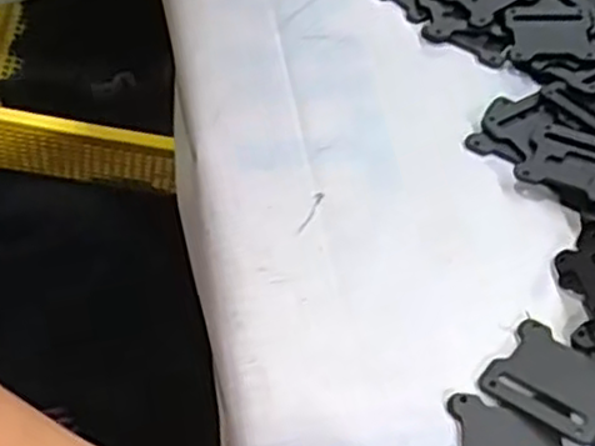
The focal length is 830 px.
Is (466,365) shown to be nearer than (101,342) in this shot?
Yes

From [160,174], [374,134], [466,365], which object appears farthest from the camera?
[160,174]

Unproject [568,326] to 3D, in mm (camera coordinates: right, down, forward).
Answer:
(121, 47, 374)

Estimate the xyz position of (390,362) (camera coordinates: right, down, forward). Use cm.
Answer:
(4.0, 6.0, 35.8)

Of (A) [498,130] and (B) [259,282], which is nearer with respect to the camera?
(B) [259,282]

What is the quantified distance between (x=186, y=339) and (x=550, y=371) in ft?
1.46

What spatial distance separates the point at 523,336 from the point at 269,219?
129 mm

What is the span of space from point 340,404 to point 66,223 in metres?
0.41

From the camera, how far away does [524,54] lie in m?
0.47

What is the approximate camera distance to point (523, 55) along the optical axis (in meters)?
0.47

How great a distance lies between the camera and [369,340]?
365 mm

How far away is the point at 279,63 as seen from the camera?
462 millimetres

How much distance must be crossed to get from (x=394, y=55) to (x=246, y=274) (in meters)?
0.17

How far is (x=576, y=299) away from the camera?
1.260ft

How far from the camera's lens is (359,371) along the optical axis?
0.35 m

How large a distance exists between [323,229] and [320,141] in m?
0.06

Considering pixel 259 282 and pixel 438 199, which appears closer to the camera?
pixel 259 282

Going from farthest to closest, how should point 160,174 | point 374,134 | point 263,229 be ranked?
point 160,174, point 374,134, point 263,229

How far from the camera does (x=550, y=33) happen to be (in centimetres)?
48.1

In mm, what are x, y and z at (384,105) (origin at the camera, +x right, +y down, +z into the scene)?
(47, -64, 453)

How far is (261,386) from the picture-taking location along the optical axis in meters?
0.35

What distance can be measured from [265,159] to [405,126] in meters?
0.08

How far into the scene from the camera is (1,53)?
0.75m
